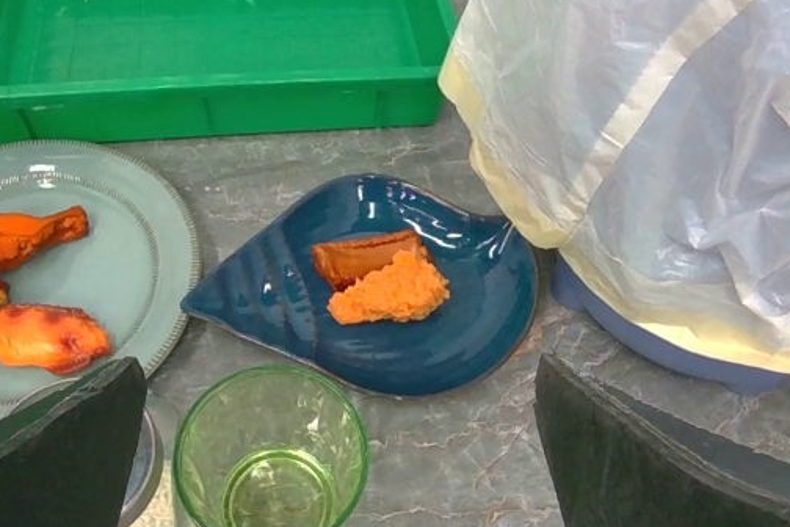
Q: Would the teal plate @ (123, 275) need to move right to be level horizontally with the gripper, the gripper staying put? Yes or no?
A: yes
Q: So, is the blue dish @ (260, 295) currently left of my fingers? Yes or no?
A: yes
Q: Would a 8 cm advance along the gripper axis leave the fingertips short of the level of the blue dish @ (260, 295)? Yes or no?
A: yes
